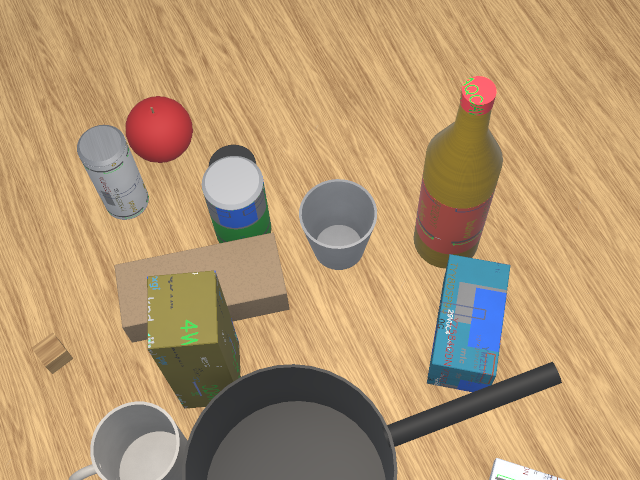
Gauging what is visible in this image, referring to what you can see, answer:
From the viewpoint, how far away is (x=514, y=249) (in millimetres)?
1056

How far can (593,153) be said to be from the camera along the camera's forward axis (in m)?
1.108

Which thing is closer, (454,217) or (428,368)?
(454,217)

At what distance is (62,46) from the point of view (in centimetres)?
120.2

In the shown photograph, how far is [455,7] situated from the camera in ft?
3.972

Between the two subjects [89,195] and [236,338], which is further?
[89,195]

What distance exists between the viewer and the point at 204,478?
93.5 cm

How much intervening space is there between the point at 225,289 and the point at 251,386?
0.129 m

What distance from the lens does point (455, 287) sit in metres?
0.961

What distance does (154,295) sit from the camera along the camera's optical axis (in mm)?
825

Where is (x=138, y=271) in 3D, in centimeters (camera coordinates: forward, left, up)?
(100.2, 20.1, -3.5)

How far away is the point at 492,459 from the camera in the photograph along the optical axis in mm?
952

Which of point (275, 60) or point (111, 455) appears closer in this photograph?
point (111, 455)

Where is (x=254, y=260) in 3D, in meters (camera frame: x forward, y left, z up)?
(1.004, 0.072, -0.023)

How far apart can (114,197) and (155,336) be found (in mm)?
275

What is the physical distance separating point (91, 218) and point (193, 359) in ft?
1.068

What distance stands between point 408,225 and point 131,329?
1.120 feet

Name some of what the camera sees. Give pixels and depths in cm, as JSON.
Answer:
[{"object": "can", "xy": [113, 171], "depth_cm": 98.4}]
